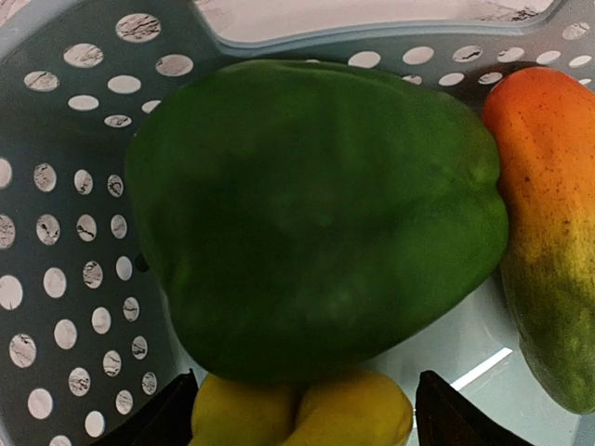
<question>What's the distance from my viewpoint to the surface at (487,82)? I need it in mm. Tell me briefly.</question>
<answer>The camera is 83 millimeters from the surface at (487,82).</answer>
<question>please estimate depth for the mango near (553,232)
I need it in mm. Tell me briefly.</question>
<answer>Roughly 59 millimeters from the viewpoint.</answer>
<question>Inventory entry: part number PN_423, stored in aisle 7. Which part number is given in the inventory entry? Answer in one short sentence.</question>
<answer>The part number is PN_423.</answer>
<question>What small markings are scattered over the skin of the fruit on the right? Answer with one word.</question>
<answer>Speckles</answer>
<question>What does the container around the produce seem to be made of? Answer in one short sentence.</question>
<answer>It seems to be made of plastic.</answer>
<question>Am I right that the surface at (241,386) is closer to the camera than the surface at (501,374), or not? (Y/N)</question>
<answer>Y.</answer>
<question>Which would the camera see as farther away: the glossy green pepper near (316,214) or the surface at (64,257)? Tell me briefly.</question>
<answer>Probably the surface at (64,257).</answer>
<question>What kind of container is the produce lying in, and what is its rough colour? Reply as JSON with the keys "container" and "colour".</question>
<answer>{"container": "basket", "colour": "grey"}</answer>
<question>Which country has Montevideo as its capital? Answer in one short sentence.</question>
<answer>Montevideo is the capital of Uruguay.</answer>
